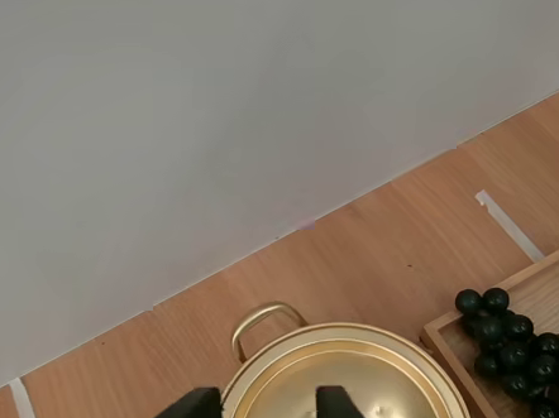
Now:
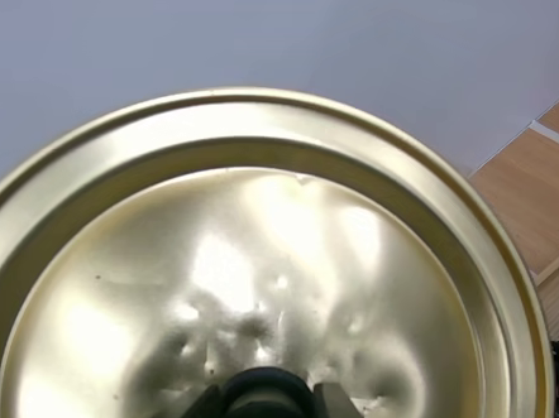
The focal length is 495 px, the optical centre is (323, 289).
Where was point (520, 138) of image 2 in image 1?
[555, 97]
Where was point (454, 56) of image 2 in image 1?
out of view
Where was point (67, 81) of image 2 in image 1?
out of view
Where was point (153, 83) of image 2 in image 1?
out of view
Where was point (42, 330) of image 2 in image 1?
out of view
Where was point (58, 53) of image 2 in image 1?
out of view
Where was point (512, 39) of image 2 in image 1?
out of view
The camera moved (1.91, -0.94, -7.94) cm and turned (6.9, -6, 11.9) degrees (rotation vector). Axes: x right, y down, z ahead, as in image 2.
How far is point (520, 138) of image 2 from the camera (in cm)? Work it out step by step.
Same point in image 1: (555, 97)
Lens distortion: small
Without the rotation = (555, 97) rotated by (-6.9, 6, -11.9) degrees = (569, 106)
Parallax in x = 569 − 520 = 49 px
Pixels from centre = 569 − 323 = 246 px
Depth = (focal length × move right − pixels from centre × move ahead) / parallax = (495 × 1.91 − 246 × (-7.94)) / 49 = (945.45 − (-1953.24)) / 49 = 2898.69 / 49 = 59.2 cm
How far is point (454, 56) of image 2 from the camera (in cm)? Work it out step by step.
Same point in image 1: out of view, so can't triangulate
Estimated depth ≈ 43.9 cm
